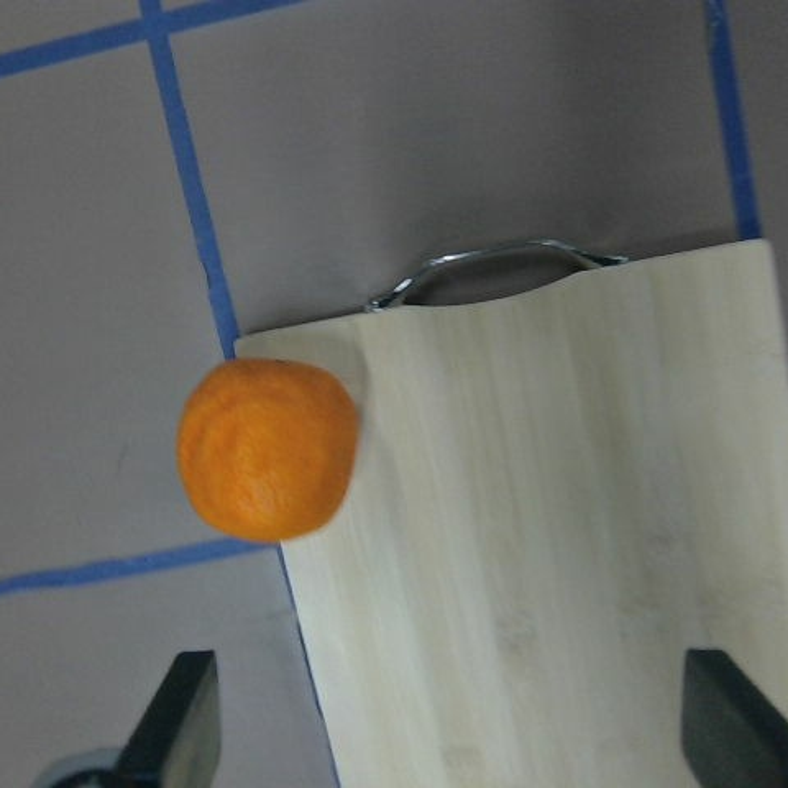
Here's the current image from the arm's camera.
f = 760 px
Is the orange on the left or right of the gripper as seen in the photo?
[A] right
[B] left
[B]
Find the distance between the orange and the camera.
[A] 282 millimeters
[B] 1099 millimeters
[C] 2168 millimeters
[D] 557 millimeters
[A]
